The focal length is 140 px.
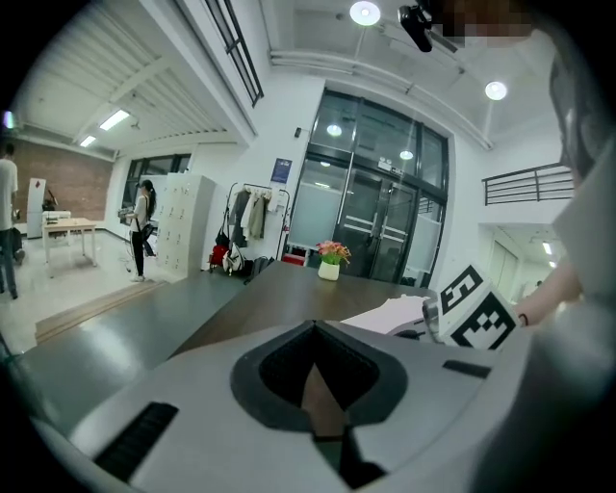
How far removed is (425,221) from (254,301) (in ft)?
12.536

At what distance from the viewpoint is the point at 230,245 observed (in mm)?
2196

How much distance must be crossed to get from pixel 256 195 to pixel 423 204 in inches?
138.49

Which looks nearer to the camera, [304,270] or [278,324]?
[278,324]

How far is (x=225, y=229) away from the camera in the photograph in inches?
89.88

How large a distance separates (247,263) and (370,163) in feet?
9.946

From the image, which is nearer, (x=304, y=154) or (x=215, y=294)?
(x=215, y=294)

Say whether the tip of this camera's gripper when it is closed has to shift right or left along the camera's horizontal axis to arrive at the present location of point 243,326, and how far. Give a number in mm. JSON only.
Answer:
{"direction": "left", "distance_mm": 142}

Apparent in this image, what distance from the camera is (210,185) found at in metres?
2.275

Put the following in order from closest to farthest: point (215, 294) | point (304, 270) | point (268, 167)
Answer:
point (304, 270)
point (215, 294)
point (268, 167)

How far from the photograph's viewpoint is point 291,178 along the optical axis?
2.414 m

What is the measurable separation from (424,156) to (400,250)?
2492mm

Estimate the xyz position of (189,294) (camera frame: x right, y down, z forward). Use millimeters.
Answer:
(-1569, 589, 1518)

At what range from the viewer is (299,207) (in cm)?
281.8

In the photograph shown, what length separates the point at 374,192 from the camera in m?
2.733

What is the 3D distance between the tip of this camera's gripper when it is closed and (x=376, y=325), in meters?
0.340

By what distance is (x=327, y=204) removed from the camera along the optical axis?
280.7cm

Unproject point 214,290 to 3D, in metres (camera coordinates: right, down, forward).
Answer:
(-1.335, 0.577, 1.765)

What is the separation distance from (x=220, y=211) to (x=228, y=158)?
3.488ft

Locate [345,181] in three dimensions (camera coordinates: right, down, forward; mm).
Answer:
(695, -1358, 2745)

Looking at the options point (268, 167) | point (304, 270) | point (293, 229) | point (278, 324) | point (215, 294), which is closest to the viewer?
point (278, 324)

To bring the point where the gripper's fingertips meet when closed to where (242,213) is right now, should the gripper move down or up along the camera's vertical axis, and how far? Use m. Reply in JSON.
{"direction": "up", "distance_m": 0.597}

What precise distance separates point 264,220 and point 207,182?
1.320 m

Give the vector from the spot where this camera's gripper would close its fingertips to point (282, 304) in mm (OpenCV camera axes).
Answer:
(-86, 102, 275)

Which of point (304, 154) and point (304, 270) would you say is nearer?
point (304, 270)

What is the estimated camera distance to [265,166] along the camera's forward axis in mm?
2382

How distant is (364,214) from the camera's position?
2789mm
